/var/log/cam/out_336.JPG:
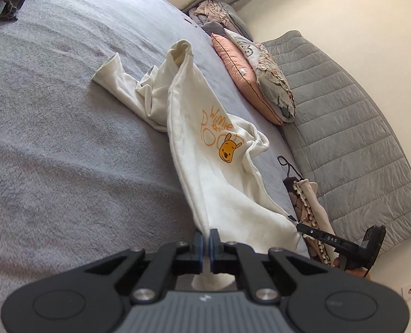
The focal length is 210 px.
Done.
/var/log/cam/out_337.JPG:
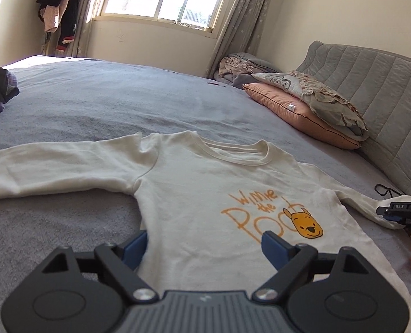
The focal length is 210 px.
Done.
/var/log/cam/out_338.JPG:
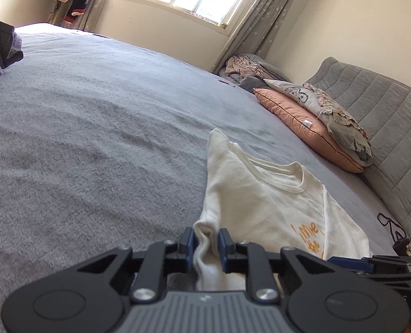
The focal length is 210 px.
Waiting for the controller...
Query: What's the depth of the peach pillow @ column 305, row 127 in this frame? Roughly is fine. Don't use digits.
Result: seven hundred thirty-two millimetres
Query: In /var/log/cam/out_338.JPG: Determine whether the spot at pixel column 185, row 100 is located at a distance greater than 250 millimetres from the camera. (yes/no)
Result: yes
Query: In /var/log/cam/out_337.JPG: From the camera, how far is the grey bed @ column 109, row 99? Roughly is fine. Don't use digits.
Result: four hundred fifty-four millimetres
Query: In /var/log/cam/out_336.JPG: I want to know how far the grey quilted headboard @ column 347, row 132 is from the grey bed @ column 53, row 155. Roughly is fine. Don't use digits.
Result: one thousand two hundred ten millimetres
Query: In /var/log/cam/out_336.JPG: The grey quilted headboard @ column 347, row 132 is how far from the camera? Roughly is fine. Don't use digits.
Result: nine hundred thirty-seven millimetres
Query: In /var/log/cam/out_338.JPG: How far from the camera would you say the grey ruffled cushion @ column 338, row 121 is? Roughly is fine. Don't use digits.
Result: six hundred fifty millimetres
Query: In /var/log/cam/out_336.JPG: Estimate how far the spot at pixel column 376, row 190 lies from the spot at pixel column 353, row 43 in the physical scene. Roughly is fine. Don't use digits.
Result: one thousand one hundred seventy-nine millimetres
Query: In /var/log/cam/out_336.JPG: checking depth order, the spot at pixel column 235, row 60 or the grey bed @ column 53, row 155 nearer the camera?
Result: the grey bed @ column 53, row 155
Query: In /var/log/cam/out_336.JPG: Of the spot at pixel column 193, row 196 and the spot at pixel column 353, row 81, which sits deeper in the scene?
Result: the spot at pixel column 353, row 81
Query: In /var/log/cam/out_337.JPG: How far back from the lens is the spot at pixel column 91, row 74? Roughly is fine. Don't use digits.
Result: seven hundred twenty-seven millimetres
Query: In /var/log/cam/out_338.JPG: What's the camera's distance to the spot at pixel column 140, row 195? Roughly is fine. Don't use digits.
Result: one hundred sixty-two millimetres
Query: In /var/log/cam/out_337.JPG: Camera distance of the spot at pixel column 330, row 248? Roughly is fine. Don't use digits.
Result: two hundred four millimetres
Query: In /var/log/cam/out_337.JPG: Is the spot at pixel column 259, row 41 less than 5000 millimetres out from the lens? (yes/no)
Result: yes
